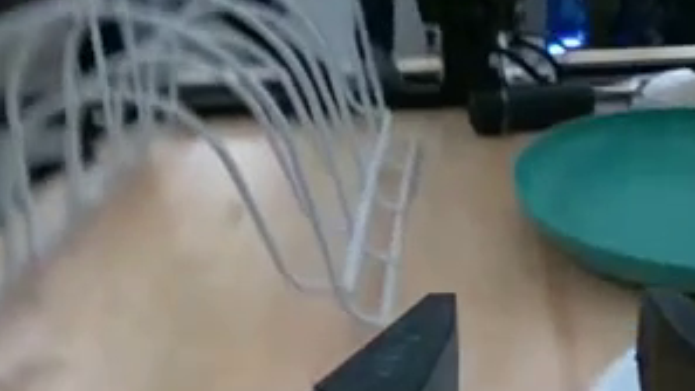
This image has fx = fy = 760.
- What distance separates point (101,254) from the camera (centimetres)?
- Around 56.3 centimetres.
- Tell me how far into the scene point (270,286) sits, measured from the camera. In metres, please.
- Around 0.494 metres.
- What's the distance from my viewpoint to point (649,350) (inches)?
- Around 3.8 inches.
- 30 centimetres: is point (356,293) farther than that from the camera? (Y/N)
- Y.
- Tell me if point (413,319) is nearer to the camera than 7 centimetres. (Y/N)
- N.
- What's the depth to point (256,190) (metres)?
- Around 0.629 metres.
